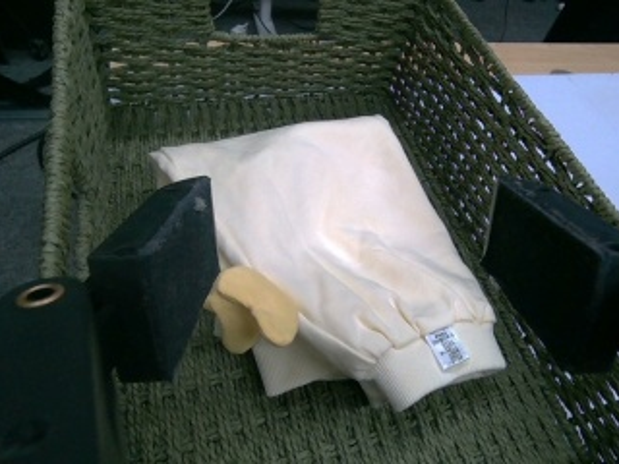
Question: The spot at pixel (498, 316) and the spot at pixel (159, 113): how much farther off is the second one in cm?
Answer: Roughly 6.1 cm.

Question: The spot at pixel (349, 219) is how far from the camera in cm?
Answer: Roughly 27.3 cm.

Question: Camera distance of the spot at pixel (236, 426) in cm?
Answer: Roughly 22.8 cm.

